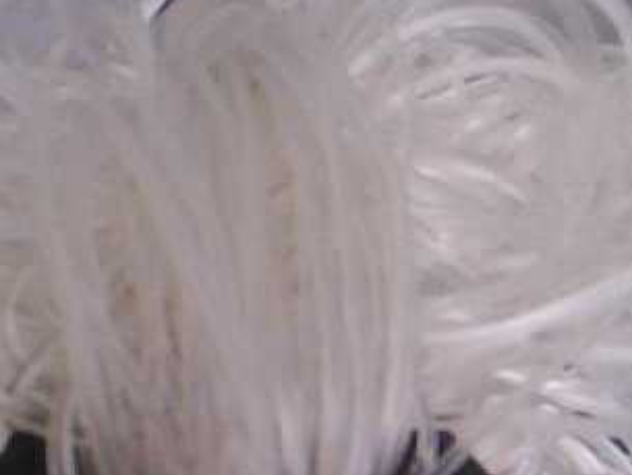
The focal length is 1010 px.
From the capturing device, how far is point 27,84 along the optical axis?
137 mm

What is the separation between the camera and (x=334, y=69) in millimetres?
127

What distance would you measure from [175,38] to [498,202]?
57 mm

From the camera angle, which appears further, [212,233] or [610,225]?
[610,225]

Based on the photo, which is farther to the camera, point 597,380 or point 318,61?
point 597,380

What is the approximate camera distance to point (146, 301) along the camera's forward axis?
106 mm

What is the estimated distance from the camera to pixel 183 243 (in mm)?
106

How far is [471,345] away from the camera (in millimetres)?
130

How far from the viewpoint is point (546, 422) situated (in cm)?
16.4

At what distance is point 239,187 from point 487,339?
0.041m

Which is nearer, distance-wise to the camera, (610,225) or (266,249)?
(266,249)

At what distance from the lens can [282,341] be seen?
0.102 m

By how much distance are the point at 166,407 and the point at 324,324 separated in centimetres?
1.8

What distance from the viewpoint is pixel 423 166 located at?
154 millimetres

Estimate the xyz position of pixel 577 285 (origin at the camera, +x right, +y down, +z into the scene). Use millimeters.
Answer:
(39, 7, 156)

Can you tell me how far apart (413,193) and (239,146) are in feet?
0.123

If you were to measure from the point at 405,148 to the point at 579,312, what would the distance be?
36mm

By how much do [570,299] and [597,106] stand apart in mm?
51

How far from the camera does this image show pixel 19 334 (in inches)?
4.86

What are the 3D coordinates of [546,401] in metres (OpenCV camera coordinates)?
(0.035, 0.025, 0.159)

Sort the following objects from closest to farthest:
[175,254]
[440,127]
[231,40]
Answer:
[175,254] < [231,40] < [440,127]

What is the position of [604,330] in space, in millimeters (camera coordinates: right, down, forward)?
(47, 15, 172)

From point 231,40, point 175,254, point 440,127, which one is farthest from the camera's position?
point 440,127
